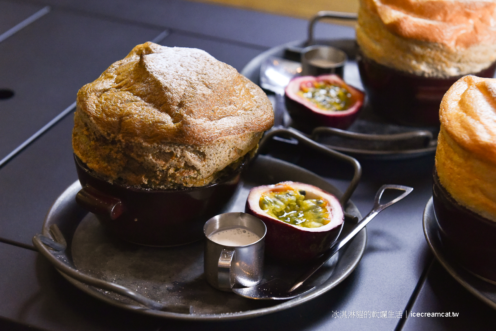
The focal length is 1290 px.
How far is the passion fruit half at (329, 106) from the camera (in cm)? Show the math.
Edge pixels: (285, 102), (363, 102)
Real size across the view: about 6.1 cm
Size in pixels = 363 - 285 = 78 px
Distance from the camera = focal length * real size / size in pixels = 1290 * 6.1 / 78 = 100.9 cm
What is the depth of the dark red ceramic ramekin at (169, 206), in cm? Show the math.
Edge pixels: (76, 194), (227, 207)
Real size across the view: about 10.2 cm
Size in pixels = sqrt((227 - 76)^2 + (207 - 194)^2) = 152 px
Distance from the camera = focal length * real size / size in pixels = 1290 * 10.2 / 152 = 86.6 cm
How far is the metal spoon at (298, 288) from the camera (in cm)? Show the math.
Edge pixels: (253, 298), (412, 188)
Real size across the view: about 12.9 cm
Size in pixels = sqrt((412 - 253)^2 + (298 - 188)^2) = 193 px
Distance from the camera = focal length * real size / size in pixels = 1290 * 12.9 / 193 = 86.2 cm
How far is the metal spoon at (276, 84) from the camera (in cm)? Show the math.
Edge pixels: (289, 60), (274, 125)
Real size across the view: about 5.6 cm
Size in pixels = sqrt((289 - 274)^2 + (125 - 60)^2) = 67 px
Distance from the camera = focal length * real size / size in pixels = 1290 * 5.6 / 67 = 107.8 cm
